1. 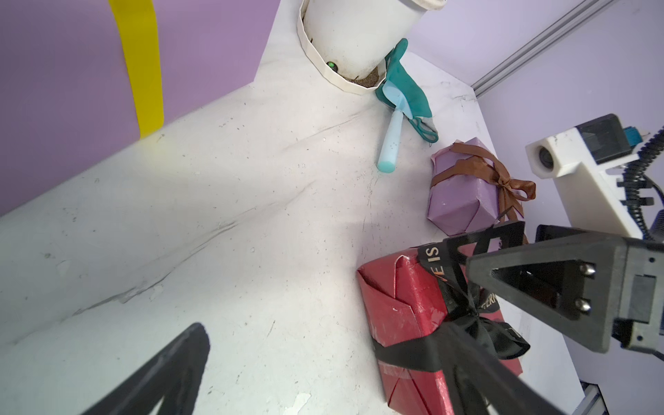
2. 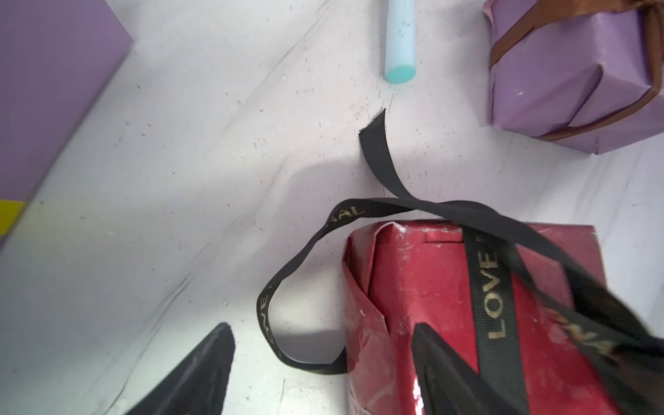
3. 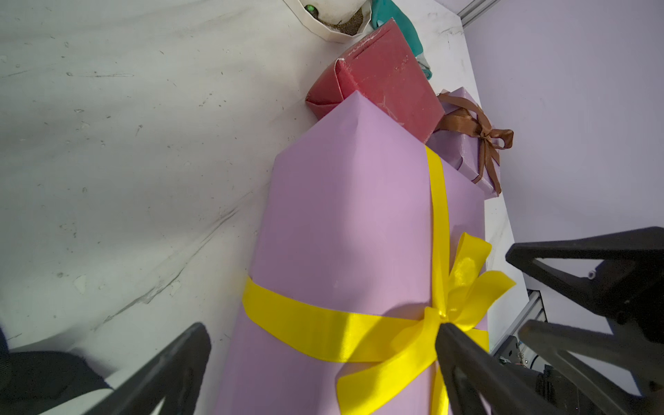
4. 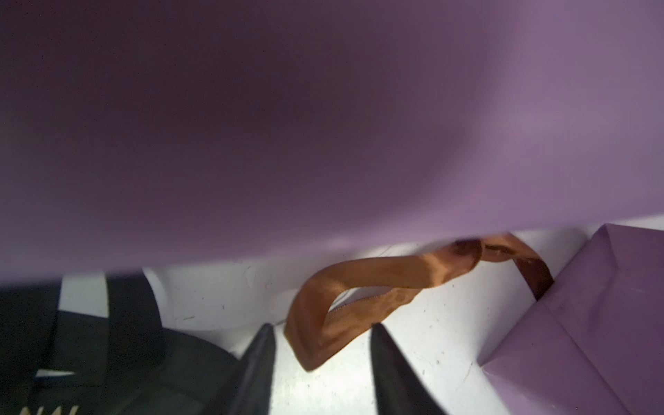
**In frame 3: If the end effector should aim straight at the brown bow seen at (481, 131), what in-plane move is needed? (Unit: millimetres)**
240 mm right, then 21 mm up

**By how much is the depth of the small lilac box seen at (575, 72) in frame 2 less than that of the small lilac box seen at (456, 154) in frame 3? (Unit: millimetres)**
169 mm

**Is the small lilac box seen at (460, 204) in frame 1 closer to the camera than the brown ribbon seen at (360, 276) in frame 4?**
no

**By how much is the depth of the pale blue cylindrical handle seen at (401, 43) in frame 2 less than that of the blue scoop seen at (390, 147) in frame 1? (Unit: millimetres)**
150 mm

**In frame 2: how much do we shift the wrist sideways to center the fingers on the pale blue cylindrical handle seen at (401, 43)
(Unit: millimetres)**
61 mm right

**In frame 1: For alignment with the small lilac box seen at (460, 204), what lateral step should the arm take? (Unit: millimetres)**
189 mm right

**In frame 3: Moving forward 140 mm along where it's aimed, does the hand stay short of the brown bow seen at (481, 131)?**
yes

